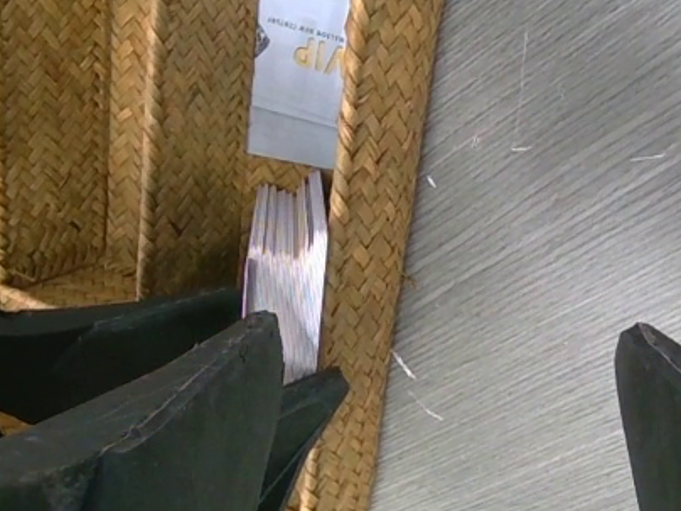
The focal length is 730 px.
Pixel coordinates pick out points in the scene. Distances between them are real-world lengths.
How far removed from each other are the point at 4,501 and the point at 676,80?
239mm

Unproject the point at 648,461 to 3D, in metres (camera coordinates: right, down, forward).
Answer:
(0.052, 0.035, 0.118)

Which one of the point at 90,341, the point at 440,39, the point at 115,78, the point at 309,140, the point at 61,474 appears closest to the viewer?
the point at 61,474

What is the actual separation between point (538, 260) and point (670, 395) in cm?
17.8

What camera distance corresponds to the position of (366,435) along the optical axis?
0.315m

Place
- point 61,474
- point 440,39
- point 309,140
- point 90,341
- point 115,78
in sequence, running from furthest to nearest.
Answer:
point 115,78, point 309,140, point 440,39, point 90,341, point 61,474

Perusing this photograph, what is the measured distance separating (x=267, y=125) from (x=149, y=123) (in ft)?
0.197

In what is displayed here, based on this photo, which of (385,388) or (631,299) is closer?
(631,299)

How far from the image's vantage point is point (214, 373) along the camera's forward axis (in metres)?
0.115

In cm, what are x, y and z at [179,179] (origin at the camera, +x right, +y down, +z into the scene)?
(-6.2, -3.0, 30.3)

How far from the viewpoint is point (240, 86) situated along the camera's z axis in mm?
317

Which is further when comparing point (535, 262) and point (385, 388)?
point (385, 388)

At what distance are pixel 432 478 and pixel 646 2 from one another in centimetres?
22.0

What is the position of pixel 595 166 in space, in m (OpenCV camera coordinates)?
(0.095, -0.033, 0.259)

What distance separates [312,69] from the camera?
1.006 ft

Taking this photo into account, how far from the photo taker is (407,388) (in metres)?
0.326

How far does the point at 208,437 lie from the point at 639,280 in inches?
7.83

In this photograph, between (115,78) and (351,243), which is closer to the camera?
(351,243)

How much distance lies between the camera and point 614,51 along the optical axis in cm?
24.7

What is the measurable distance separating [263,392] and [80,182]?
252mm

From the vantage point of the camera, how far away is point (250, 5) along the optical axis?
0.308m

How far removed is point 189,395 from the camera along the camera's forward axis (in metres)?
0.105

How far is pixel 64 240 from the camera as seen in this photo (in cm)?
36.4
